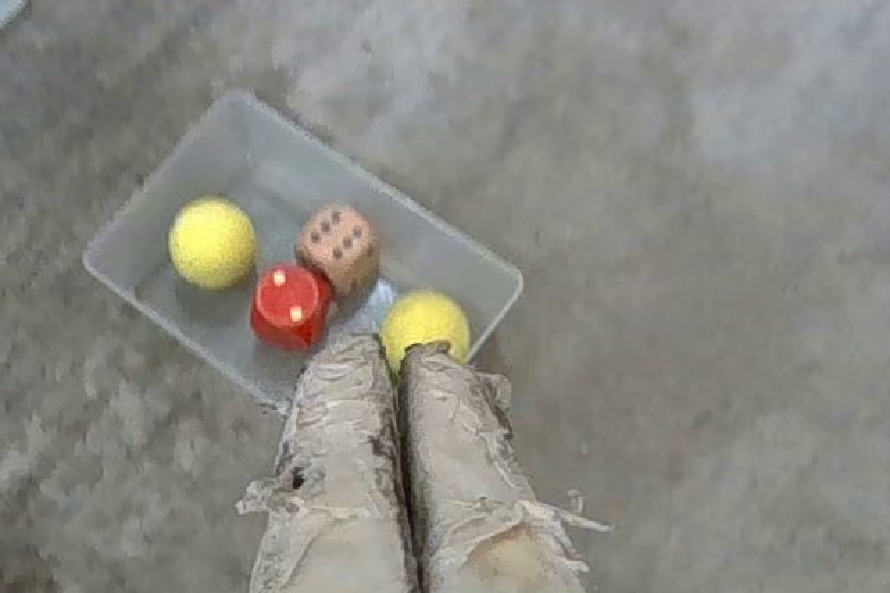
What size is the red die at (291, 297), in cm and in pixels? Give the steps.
Physical size ≈ 6.0 cm
Opposite edges: (280, 346), (300, 265)
Size in pixels = √((300 − 280)² + (346 − 265)²) = 83 px
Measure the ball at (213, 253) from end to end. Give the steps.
Physical size ≈ 6.7 cm
Opposite edges: (213, 197), (213, 288)
Size in pixels = 288 − 197 = 91 px
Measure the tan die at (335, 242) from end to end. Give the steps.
Physical size ≈ 6.4 cm
Opposite edges: (310, 220), (374, 276)
Size in pixels = √((374 − 310)² + (276 − 220)²) = 85 px
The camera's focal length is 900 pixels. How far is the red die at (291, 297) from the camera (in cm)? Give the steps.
Depth = focal length × physical size / size in pixels = 900 × 6.0 / 83 = 65.1 cm
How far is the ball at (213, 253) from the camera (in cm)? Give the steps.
Depth = focal length × physical size / size in pixels = 900 × 6.7 / 91 = 66.3 cm
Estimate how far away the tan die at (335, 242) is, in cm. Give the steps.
Depth = focal length × physical size / size in pixels = 900 × 6.4 / 85 = 67.8 cm
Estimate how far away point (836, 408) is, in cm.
64.7
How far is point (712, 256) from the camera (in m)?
0.681
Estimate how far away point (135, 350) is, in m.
0.692
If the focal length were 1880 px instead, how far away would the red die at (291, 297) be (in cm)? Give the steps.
Depth = focal length × physical size / size in pixels = 1880 × 6.0 / 83 = 135.9 cm
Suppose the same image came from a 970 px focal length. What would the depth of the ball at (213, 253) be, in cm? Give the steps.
Depth = focal length × physical size / size in pixels = 970 × 6.7 / 91 = 71.4 cm
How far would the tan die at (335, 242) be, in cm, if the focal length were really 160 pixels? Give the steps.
Depth = focal length × physical size / size in pixels = 160 × 6.4 / 85 = 12.0 cm
